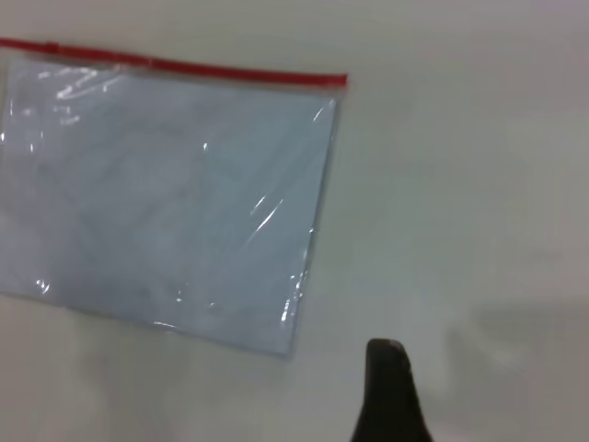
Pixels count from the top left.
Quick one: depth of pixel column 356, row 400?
Around 0.416 m.
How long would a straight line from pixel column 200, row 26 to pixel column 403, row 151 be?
Close to 0.219 m.
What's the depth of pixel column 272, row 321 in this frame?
It's 0.442 m away.
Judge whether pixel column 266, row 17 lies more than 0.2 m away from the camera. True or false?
True
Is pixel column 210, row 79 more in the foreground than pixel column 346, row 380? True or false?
False
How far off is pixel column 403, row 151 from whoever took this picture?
It's 0.443 m away.
